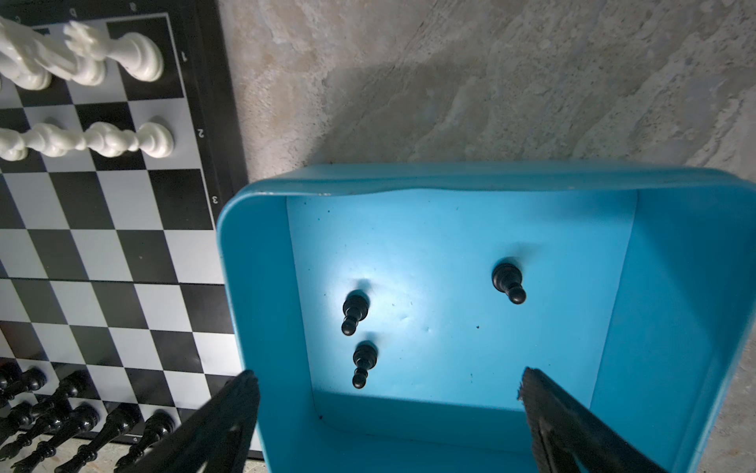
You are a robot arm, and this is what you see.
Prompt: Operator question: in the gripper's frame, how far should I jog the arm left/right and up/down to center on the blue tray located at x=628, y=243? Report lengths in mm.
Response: right: 126 / up: 21

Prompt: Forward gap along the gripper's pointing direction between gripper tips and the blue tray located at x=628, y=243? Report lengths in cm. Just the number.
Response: 5.8

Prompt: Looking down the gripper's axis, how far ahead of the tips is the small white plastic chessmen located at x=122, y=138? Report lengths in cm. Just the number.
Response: 6.1

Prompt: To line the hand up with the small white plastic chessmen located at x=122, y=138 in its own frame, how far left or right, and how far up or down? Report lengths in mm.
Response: left: 115 / up: 69

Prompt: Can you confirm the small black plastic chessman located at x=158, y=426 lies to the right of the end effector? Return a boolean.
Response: False

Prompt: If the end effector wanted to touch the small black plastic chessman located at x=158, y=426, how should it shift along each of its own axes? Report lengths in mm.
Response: left: 167 / down: 118 / forward: 54

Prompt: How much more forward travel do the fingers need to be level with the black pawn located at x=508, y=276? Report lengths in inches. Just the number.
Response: 2.1

